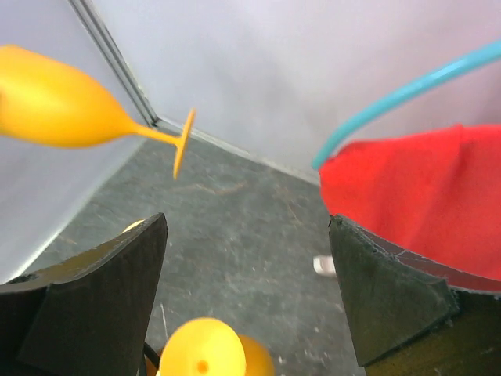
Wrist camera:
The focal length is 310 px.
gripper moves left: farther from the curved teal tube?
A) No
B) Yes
B
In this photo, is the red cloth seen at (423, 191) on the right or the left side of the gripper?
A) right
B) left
A
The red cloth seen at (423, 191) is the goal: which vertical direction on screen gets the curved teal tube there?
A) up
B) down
B
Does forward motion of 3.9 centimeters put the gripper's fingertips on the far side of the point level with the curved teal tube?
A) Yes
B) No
B
